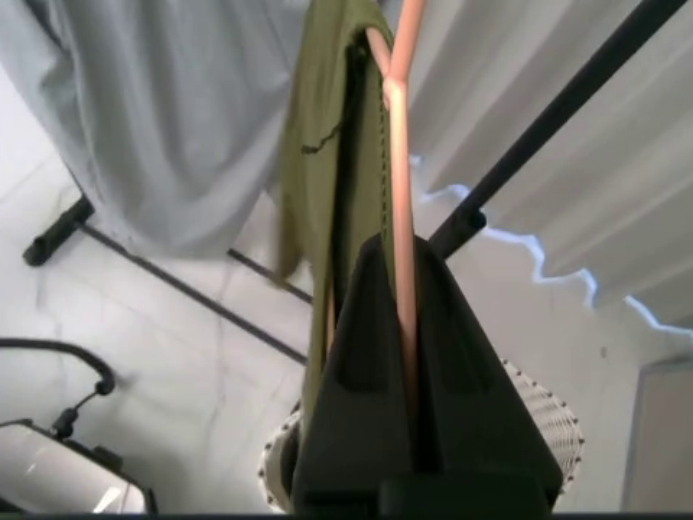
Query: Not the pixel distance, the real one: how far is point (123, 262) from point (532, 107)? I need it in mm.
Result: about 1038 millimeters
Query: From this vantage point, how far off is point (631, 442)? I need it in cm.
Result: about 129.5 centimeters
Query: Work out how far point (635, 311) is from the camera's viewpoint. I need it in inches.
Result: about 57.9 inches
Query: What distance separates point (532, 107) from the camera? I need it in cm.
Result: about 104.6 centimeters
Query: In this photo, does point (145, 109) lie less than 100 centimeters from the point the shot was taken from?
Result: yes
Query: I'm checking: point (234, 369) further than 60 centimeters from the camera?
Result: yes
